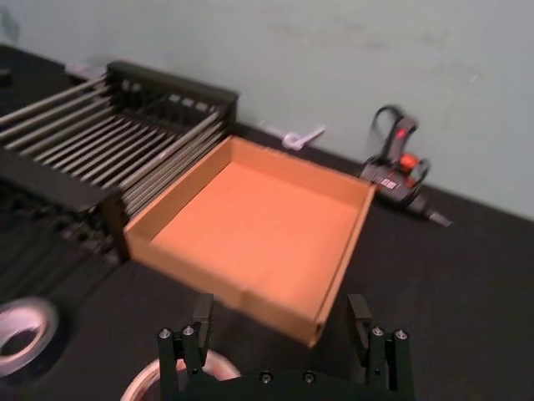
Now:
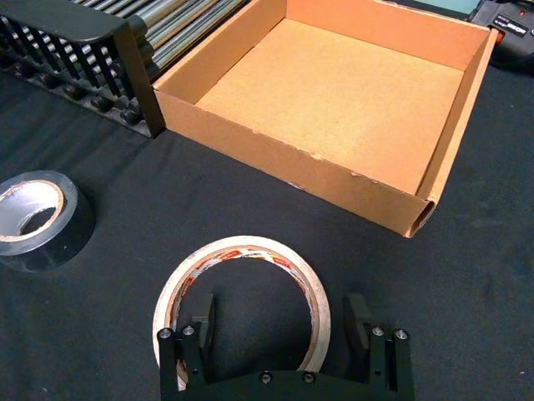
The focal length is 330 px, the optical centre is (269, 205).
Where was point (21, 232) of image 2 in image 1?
[2, 352]
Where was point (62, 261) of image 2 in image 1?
[37, 377]
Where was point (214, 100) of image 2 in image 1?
[170, 233]
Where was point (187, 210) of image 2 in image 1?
[144, 328]
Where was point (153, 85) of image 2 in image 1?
[125, 228]
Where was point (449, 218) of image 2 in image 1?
[342, 329]
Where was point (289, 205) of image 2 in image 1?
[225, 321]
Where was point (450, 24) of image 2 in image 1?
[345, 179]
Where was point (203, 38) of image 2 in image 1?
[165, 187]
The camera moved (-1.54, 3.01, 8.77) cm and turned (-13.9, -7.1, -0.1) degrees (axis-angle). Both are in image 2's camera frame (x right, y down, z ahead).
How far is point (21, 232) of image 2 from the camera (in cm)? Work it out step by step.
In image 1: (2, 352)
Lens distortion: small
Corrected for the turn = (2, 352) rotated by (13.9, 7.1, 0.1) degrees = (79, 256)
Disparity in x = 79 - 21 = 58 px
Pixels from centre = 79 - 269 = -190 px
Depth = (focal length * move right - pixels from centre * move ahead) / disparity = (330 * (-1.54) - (-190) * 8.77) / 58 = (-508.2 - (-1666.3)) / 58 = 1158.1 / 58 = 20.0 cm
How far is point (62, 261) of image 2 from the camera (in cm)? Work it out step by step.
In image 1: (37, 377)
Lens distortion: small
Corrected for the turn = (37, 377) rotated by (13.9, 7.1, 0.1) degrees = (109, 277)
Disparity in x = 109 - 62 = 47 px
Pixels from centre = 109 - 269 = -160 px
Depth = (focal length * move right - pixels from centre * move ahead) / disparity = (330 * (-1.54) - (-160) * 8.77) / 47 = (-508.2 - (-1403.2)) / 47 = 895 / 47 = 19.0 cm
